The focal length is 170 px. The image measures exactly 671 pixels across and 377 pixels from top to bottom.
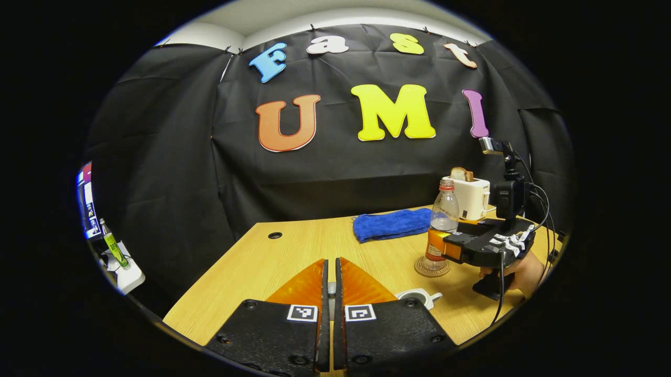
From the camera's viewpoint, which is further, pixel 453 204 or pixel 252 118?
pixel 252 118

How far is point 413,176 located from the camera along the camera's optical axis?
637 millimetres

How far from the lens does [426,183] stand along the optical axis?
2.116ft

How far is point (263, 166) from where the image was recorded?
67.5 cm

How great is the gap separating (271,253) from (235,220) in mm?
427

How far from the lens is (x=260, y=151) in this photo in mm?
671

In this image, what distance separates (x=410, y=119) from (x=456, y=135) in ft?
0.782

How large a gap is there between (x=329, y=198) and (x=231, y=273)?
48.4 cm

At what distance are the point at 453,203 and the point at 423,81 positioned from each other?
702mm

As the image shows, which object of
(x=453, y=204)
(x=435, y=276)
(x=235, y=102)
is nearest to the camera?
(x=453, y=204)

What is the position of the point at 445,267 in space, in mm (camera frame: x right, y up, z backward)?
(257, -202, -285)

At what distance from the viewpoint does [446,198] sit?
24.9cm

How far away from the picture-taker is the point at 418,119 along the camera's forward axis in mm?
584

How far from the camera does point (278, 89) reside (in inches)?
25.09

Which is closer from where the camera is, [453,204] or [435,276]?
[453,204]

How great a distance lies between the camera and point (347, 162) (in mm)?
650

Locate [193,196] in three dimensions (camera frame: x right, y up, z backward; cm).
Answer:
(-62.4, -2.9, -55.0)

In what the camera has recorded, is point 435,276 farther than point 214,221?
No

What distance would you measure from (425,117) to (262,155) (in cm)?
73.2

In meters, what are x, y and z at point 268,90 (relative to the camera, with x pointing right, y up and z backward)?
(-0.325, 0.554, -0.639)

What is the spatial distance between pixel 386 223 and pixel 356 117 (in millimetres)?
478

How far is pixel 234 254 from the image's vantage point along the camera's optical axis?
0.421 m

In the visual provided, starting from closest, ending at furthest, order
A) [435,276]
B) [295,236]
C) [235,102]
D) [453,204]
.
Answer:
[453,204]
[435,276]
[295,236]
[235,102]
